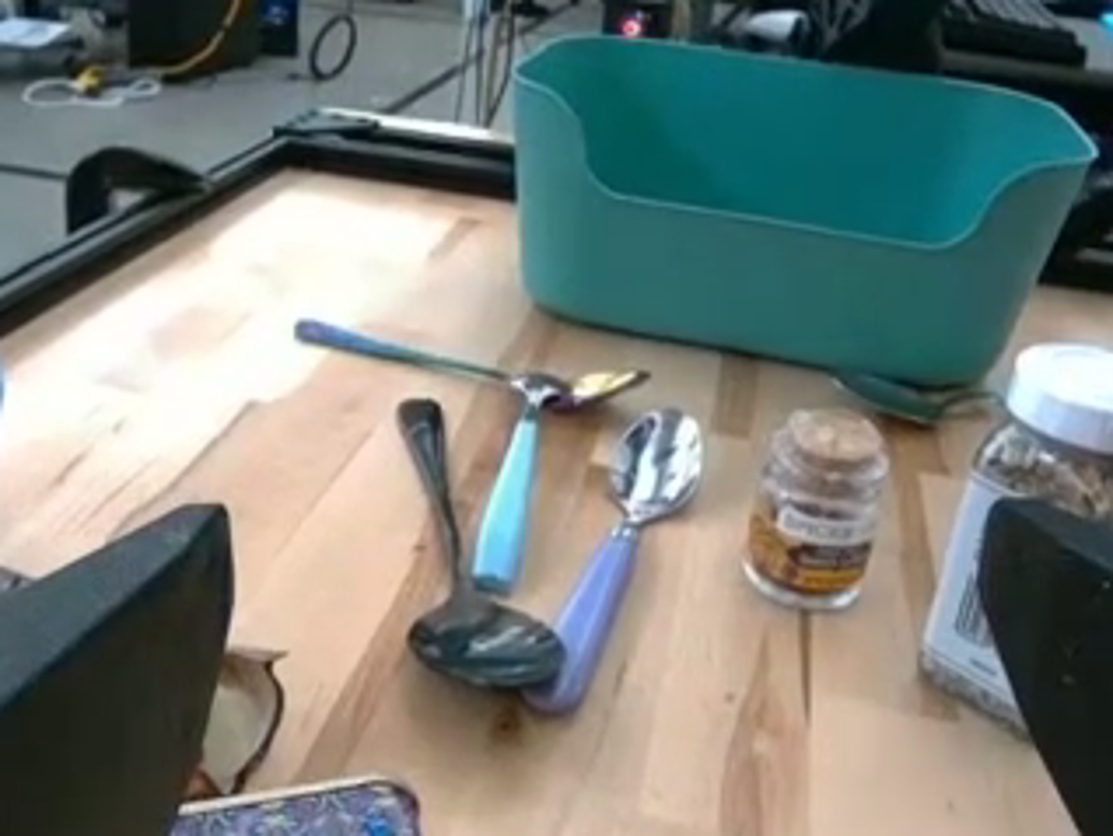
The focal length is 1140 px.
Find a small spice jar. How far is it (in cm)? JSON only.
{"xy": [813, 526], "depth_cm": 35.8}
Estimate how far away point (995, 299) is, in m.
0.49
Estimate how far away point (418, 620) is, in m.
0.33
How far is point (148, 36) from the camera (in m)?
4.36
